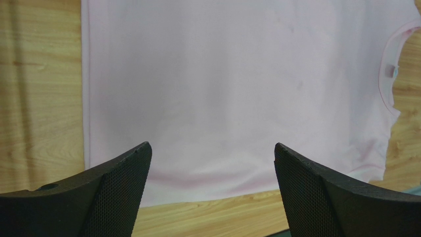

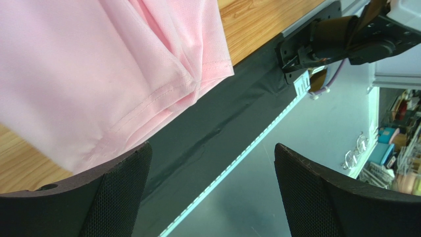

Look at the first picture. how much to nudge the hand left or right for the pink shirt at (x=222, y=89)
1.1 centimeters to the right.
